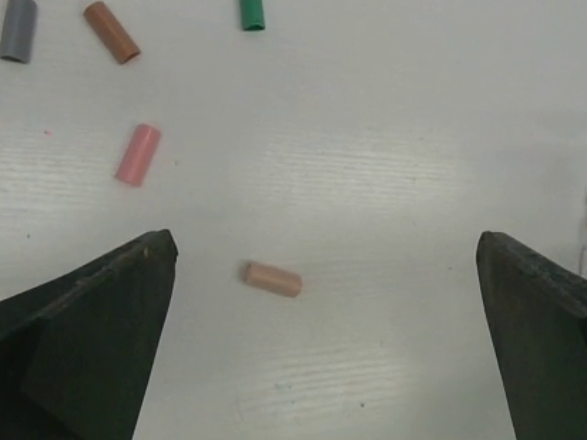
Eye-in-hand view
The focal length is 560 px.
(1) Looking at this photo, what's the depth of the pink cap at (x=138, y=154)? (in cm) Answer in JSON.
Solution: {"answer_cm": 28.5}
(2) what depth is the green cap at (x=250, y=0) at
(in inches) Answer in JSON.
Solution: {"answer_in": 11.8}
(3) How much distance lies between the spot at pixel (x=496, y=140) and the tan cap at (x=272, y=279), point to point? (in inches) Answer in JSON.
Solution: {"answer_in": 6.9}
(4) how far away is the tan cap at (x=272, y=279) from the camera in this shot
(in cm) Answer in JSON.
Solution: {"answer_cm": 31.1}
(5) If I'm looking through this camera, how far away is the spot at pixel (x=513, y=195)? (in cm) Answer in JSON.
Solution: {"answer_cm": 36.2}
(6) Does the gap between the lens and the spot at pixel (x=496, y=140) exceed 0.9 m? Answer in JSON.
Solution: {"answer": false}
